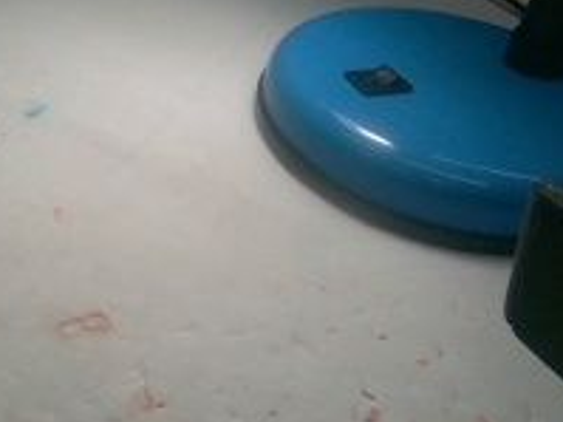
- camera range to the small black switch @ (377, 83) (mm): 233
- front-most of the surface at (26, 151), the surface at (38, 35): surface at (26, 151)
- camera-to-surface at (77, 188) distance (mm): 199
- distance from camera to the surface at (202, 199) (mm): 209
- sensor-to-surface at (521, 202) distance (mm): 208
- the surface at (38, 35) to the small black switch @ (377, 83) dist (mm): 157
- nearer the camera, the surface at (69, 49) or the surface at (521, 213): surface at (521, 213)
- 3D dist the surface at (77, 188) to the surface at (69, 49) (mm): 99
